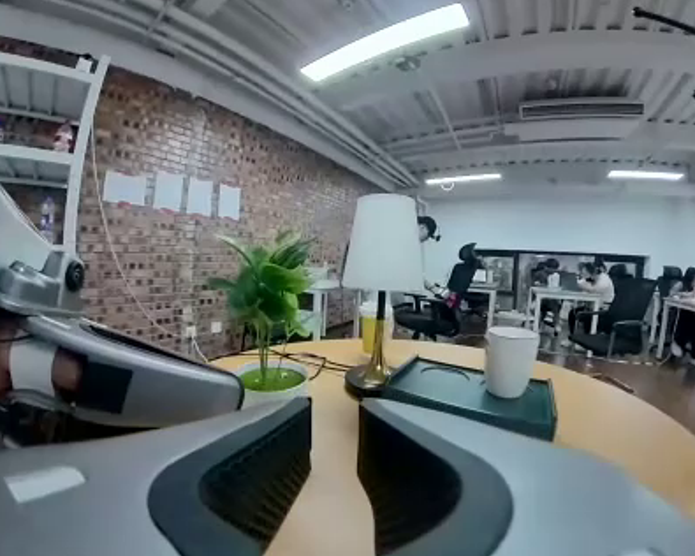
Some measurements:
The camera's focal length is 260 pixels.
Which one is less deep in the scene, the spot at pixel (335, 379) or the plant located at (270, 291)?

The plant located at (270, 291)

Measure the straight-line distance from the spot at pixel (423, 125) to the plant located at (270, 291).

3.80 metres

Does the spot at pixel (120, 129) fall at a range of less than 0.9 metres from the camera? Reply YES or NO.

NO

Please estimate how far the spot at pixel (449, 206) lies from the spot at pixel (518, 60).

3.34 metres

what is distance between the spot at pixel (120, 129) and the spot at pixel (387, 73)

2.30 metres

Between the spot at pixel (502, 396) and the spot at pixel (335, 379), how far is it?

0.34 metres

